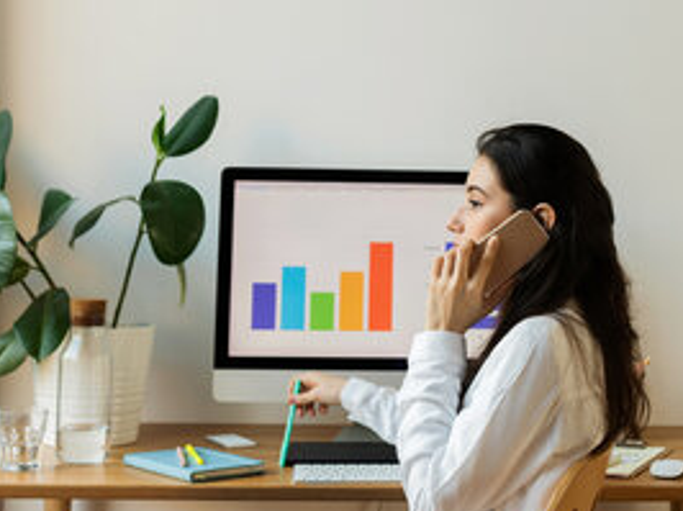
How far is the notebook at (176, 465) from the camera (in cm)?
218.2
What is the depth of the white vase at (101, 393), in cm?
239.6
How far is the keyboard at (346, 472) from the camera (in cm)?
218.6
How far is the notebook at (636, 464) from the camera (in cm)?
232.1
